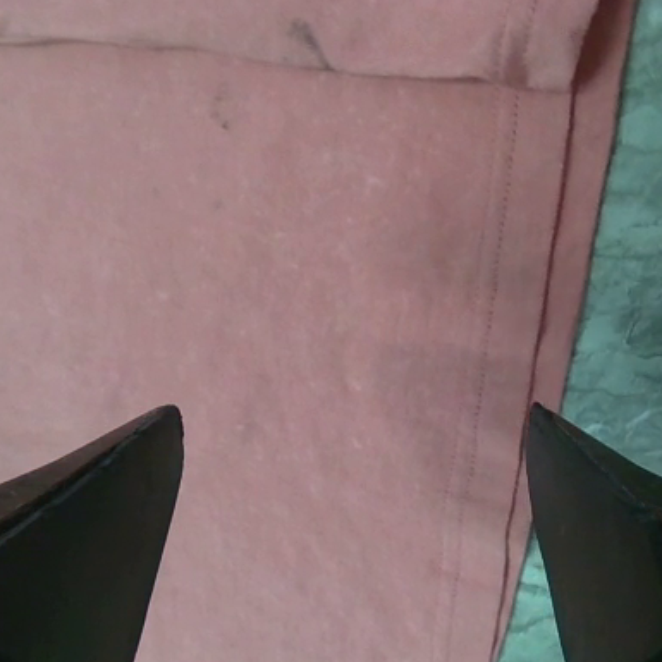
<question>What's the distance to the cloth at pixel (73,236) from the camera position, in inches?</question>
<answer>roughly 9.5 in</answer>
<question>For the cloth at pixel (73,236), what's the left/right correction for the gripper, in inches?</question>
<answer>4.1 in left</answer>
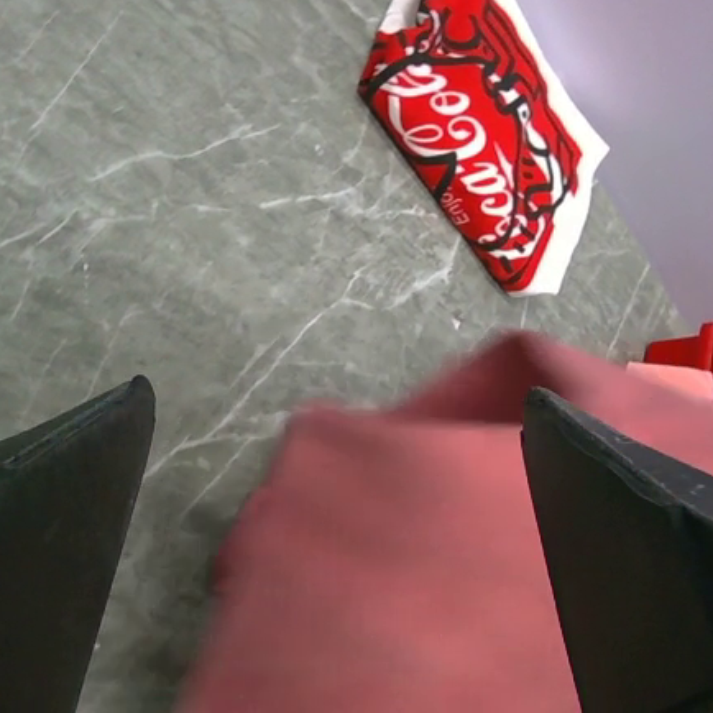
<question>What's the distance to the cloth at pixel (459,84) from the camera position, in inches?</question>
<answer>roughly 18.9 in</answer>
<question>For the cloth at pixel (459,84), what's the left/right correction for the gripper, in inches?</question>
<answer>3.0 in right</answer>
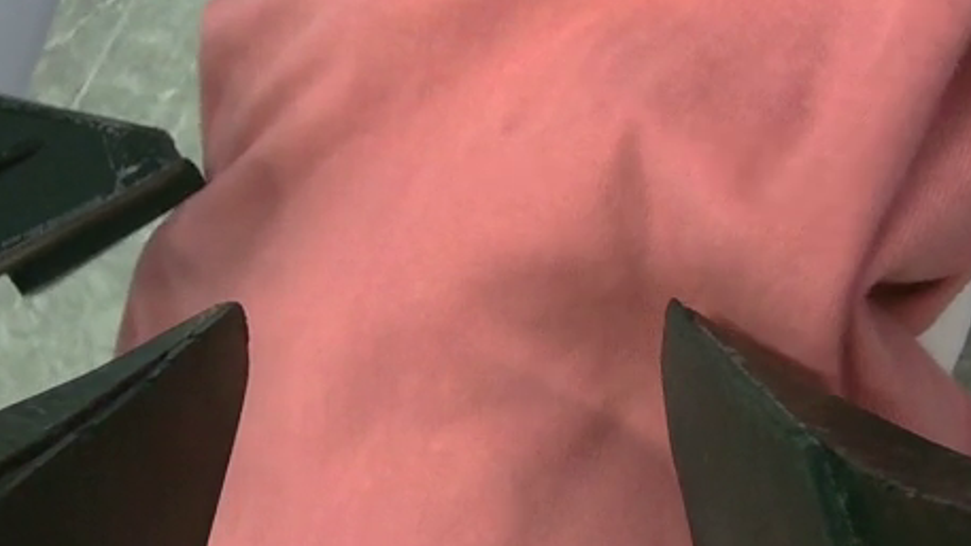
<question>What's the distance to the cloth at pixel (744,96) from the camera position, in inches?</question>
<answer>roughly 6.1 in</answer>
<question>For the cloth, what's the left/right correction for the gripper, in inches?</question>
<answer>2.1 in right</answer>
